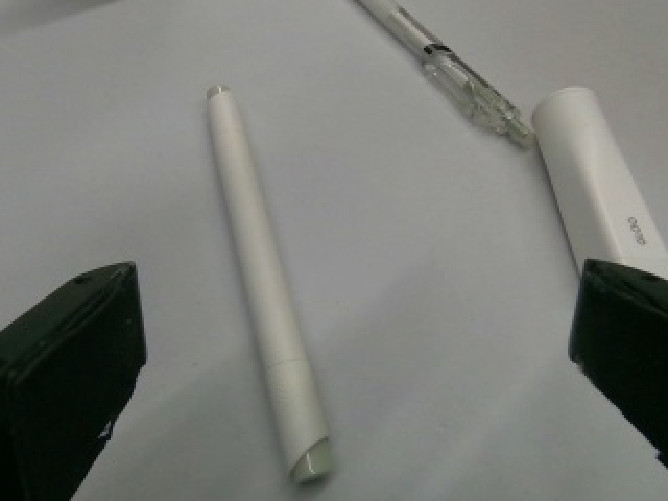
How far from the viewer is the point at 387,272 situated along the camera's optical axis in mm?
154

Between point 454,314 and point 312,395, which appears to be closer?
point 312,395

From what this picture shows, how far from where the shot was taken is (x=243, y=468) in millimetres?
116

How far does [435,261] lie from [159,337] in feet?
0.305

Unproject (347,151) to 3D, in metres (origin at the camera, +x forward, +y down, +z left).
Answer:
(0.183, -0.040, -0.005)

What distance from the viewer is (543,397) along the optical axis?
13.6 centimetres

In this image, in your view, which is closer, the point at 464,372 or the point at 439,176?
the point at 464,372

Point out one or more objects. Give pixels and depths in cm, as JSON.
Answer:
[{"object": "pen", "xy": [264, 276], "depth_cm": 14.4}, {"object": "cap", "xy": [598, 178], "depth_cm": 16.0}]

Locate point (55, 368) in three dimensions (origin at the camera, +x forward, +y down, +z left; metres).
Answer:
(0.061, 0.017, 0.039)

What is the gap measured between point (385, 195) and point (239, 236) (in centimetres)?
5.8

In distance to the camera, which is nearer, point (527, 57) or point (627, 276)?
point (627, 276)

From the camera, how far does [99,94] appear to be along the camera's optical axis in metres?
0.186

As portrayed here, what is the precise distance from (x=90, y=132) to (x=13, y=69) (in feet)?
0.184

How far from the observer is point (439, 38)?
0.234 meters

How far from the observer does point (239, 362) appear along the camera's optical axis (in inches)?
5.17

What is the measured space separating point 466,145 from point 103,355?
0.534 feet

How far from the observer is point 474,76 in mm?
204

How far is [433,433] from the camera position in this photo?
0.127 meters
